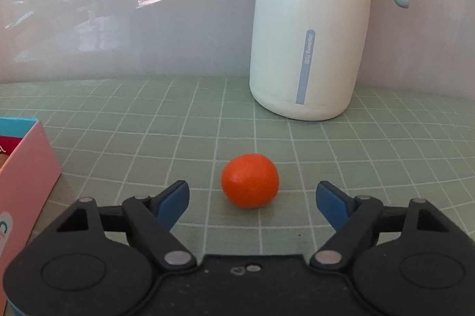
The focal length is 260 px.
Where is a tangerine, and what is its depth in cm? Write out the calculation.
Location: (249, 180)
Edges: (222, 188), (278, 174)
Span in the image = sqrt((278 - 222)**2 + (188 - 174)**2) = 58 px
True span ~ 3.8 cm
Distance from the camera = focal length * true span / span in the image = 260 * 3.8 / 58 = 17.0 cm
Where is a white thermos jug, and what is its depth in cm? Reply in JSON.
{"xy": [312, 11], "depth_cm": 21.3}
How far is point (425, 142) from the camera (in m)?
0.251
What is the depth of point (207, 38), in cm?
34.9
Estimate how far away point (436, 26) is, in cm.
32.1
